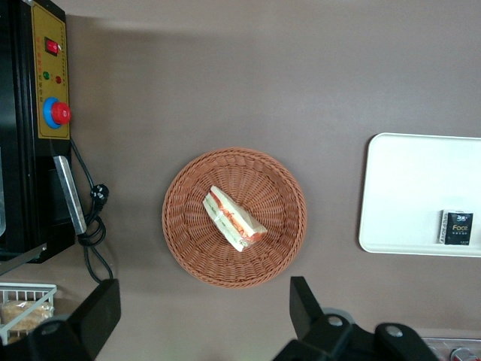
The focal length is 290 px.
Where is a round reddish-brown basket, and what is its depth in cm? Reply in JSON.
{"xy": [189, 241], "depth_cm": 63.2}
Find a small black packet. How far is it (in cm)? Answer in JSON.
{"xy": [456, 227], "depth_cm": 63.0}
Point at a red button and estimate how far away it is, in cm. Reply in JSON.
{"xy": [56, 113], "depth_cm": 53.5}
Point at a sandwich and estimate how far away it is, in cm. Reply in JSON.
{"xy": [234, 218], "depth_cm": 55.0}
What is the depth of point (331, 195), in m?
0.641
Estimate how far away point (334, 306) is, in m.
0.678
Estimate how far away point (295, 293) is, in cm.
13.2
